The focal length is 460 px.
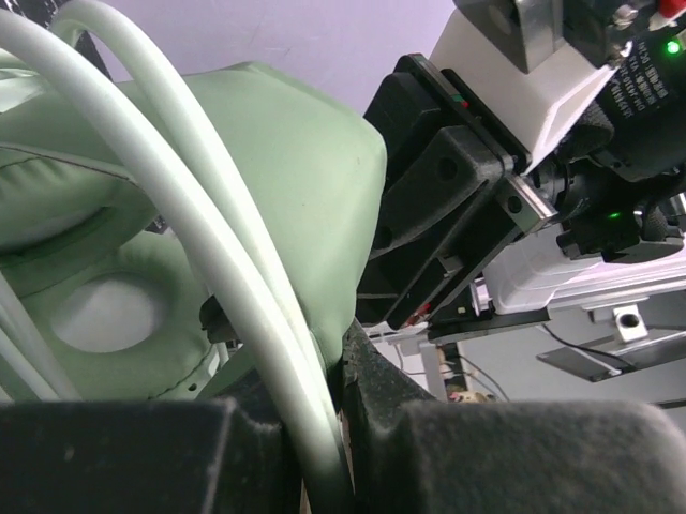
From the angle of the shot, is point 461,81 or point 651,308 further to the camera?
point 651,308

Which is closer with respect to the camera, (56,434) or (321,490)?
(56,434)

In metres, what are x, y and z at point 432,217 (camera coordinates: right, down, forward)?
(0.030, -0.013, 0.155)

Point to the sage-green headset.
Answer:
(309, 139)

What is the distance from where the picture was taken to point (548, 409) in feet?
0.112

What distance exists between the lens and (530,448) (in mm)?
32

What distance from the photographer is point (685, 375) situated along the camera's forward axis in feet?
9.503

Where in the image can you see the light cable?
[212, 235]

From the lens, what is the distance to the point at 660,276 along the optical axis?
0.736 metres

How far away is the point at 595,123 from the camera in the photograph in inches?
7.50

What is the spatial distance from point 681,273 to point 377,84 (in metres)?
0.562

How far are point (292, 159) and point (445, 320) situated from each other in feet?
1.291

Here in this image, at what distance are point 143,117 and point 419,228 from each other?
0.343ft

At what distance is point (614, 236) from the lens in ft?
0.804

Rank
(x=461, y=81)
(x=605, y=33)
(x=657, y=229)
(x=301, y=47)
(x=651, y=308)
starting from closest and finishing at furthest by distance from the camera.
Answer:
(x=605, y=33), (x=461, y=81), (x=657, y=229), (x=301, y=47), (x=651, y=308)

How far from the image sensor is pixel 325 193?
0.339 ft

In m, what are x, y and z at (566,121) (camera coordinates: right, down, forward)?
(0.073, -0.044, 0.151)

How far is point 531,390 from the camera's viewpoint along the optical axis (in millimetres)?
3080

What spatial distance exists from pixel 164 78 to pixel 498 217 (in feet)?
0.400
